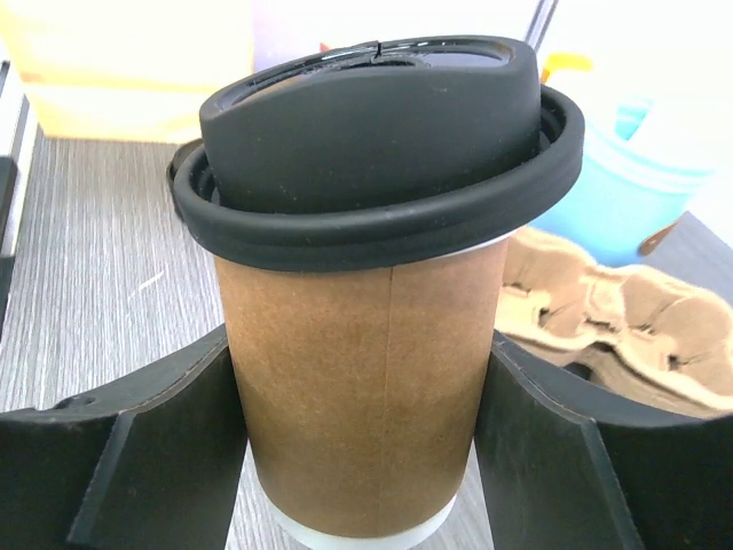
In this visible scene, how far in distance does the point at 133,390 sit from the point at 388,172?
61 mm

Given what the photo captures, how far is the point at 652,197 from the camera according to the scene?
31.4 centimetres

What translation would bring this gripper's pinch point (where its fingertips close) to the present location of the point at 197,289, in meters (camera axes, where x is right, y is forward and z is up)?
(-0.137, 0.217, 0.006)

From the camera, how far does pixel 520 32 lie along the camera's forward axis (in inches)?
29.71

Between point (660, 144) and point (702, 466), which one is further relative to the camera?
point (660, 144)

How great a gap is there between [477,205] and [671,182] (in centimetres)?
30.8

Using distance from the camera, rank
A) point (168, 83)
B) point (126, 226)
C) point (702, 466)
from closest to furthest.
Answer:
point (702, 466) < point (126, 226) < point (168, 83)

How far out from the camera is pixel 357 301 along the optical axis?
79 mm

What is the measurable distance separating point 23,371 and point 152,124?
28.1cm

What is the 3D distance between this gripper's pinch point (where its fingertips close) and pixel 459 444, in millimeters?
51

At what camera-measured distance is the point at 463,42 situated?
0.339ft

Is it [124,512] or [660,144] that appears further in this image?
[660,144]

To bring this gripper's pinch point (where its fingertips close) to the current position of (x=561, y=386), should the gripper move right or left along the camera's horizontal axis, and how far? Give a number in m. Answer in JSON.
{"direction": "right", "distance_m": 0.040}

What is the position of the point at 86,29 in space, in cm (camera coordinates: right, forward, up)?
(-25.1, 39.5, 21.8)

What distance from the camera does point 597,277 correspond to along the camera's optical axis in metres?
0.337

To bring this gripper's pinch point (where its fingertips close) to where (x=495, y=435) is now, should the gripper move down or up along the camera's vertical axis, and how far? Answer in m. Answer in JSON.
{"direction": "down", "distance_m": 0.022}

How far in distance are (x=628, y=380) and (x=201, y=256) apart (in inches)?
13.54

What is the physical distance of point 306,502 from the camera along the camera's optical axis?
0.368 ft

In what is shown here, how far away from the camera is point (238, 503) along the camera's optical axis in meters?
0.267

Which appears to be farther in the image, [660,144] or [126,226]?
[126,226]

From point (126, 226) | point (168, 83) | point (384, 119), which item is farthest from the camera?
point (168, 83)

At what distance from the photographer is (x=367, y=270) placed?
0.076 metres

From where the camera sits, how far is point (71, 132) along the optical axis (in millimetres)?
465

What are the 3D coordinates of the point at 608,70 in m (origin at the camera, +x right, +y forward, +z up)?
(0.357, 0.659, 0.303)

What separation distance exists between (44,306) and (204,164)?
322mm

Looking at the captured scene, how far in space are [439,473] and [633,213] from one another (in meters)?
0.294

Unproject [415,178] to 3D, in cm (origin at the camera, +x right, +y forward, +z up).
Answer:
(0.8, 7.2, 1.5)
